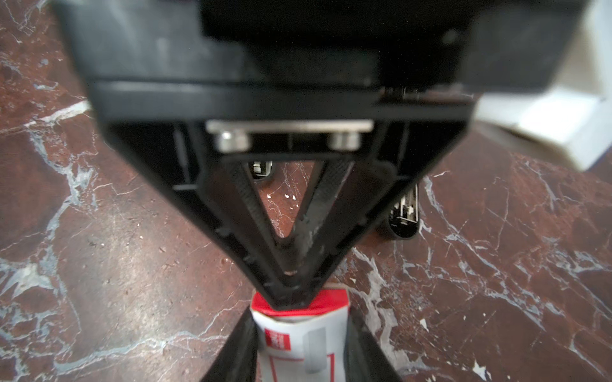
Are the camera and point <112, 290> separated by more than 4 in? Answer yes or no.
Yes.
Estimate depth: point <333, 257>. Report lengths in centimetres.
7.0 cm.
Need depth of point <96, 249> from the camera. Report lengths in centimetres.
14.6 cm.
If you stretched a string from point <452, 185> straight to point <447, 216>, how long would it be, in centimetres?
3.2 cm.
